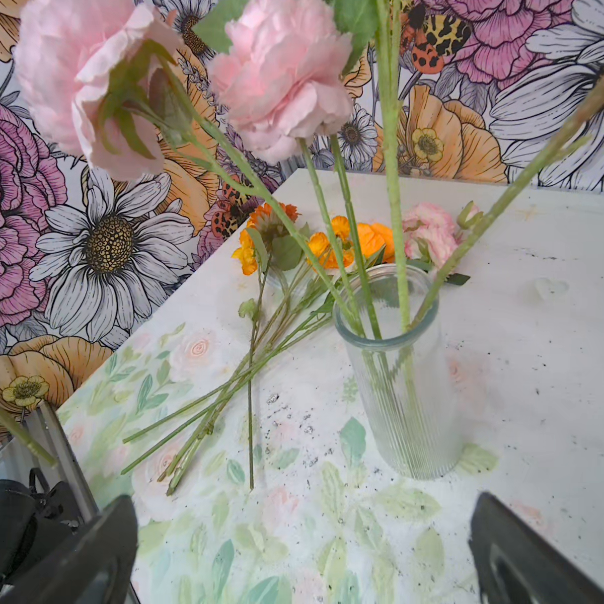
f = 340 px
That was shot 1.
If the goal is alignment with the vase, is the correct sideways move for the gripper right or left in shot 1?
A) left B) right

B) right

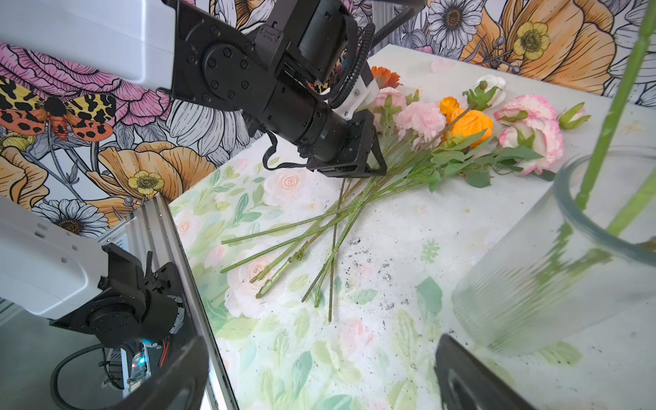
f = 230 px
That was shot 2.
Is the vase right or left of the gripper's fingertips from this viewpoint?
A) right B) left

A) right

